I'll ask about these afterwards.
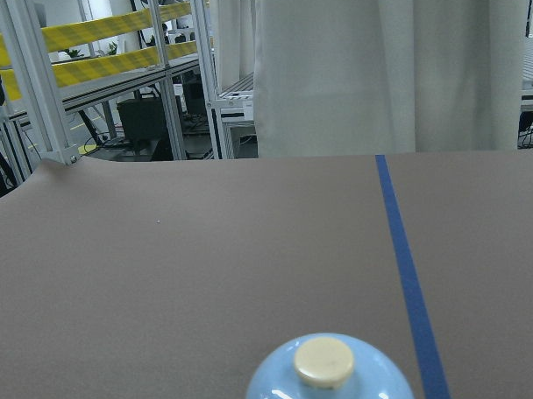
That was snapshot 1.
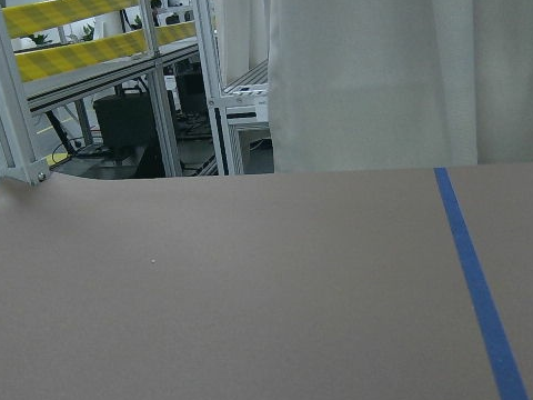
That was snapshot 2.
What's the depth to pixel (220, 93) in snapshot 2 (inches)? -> Approximately 42.8 inches
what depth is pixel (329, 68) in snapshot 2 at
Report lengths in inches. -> Approximately 39.2 inches
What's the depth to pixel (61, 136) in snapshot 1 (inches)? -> Approximately 20.1 inches
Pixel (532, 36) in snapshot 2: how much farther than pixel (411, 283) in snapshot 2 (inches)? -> Approximately 24.1 inches
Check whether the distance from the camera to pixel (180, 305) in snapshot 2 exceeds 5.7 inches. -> Yes
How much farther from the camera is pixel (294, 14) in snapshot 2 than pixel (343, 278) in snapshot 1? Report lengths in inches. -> 27.6 inches
